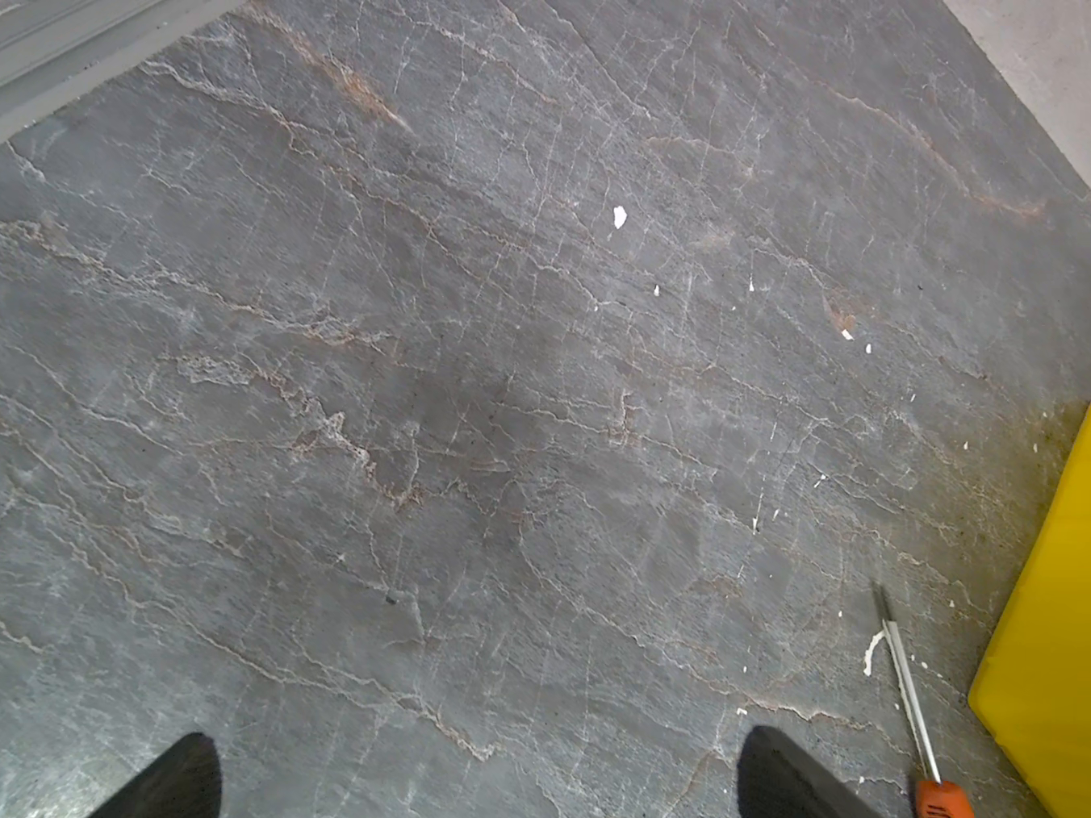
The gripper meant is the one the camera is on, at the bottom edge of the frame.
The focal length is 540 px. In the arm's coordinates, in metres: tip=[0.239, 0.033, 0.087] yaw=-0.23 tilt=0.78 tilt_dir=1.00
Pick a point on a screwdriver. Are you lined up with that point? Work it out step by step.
Screwdriver: at (943, 811)
Where the gripper would land if lowered straight down: (395, 708)
Error right in the image ≈ 0.220 m
Error up in the image ≈ -0.046 m
Image right, in the arm's axes = (cos(yaw), sin(yaw)) = (cos(-0.23), sin(-0.23)) = (0.974, -0.228)
Image up, in the arm's axes = (-sin(yaw), cos(yaw)) = (0.228, 0.974)
Move = error right × image right + error up × image up = 0.220 × (0.974, -0.228) + (-0.046) × (0.228, 0.974) = (0.204, -0.095) m
Target = tip + move = (0.239, 0.033) + (0.204, -0.095) = (0.443, -0.062) m
Distance to move = √(0.204² + (-0.095)²) = 0.225 m
Lined up (within 0.02 m)? 0.225 ≥ 0.02, so no
